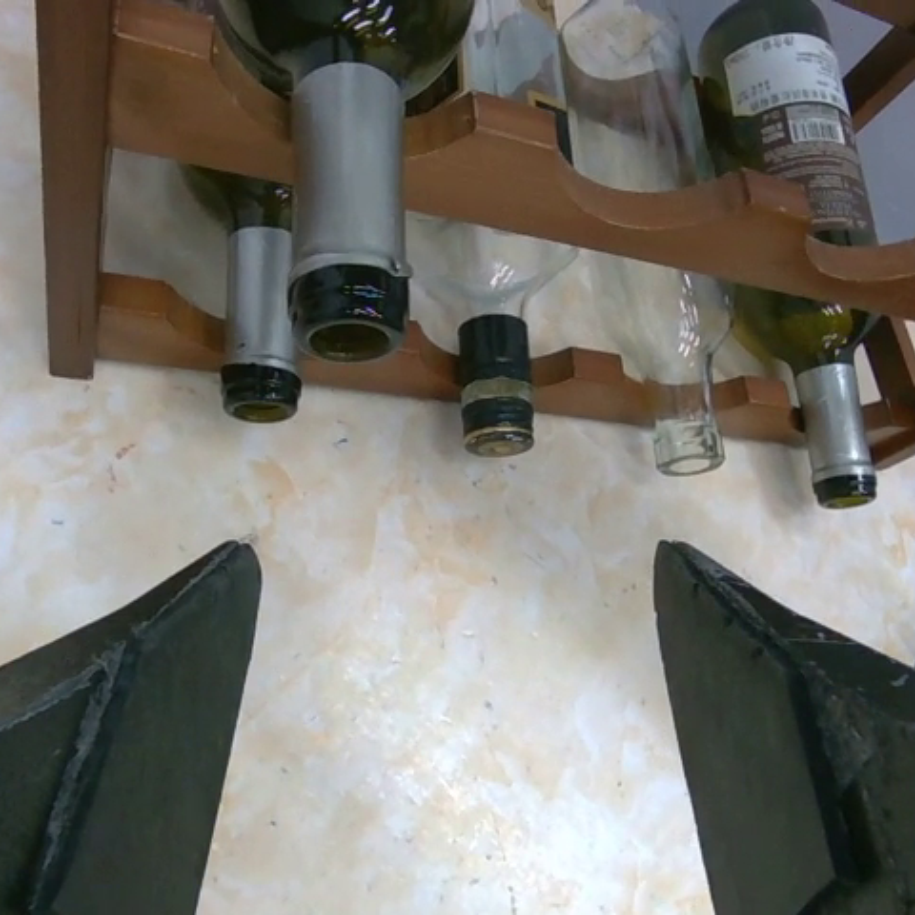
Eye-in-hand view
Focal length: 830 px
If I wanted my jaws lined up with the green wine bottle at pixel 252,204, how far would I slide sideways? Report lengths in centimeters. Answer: 7.6 centimeters to the left
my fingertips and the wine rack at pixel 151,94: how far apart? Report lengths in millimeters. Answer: approximately 141 millimeters
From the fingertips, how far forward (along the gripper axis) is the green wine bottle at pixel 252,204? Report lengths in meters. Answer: approximately 0.191 meters
